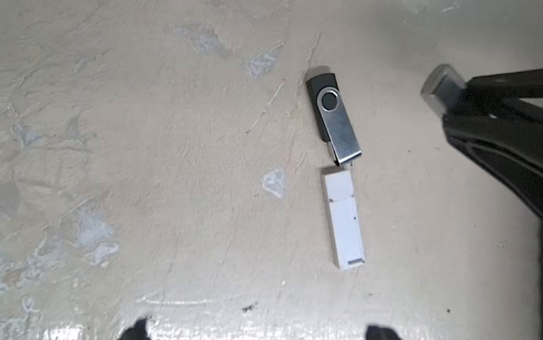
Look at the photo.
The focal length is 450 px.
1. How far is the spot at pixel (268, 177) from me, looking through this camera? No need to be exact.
About 285 millimetres.
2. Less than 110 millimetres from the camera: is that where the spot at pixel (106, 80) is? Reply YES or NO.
NO.
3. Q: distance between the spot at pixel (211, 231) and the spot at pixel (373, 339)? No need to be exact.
About 191 millimetres.
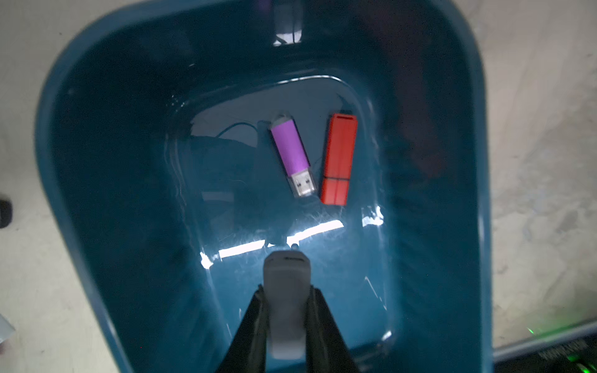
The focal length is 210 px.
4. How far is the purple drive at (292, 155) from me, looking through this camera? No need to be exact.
About 130 millimetres.
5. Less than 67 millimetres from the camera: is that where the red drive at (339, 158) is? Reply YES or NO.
NO.
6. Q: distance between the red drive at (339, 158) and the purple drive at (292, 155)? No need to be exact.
About 30 millimetres.
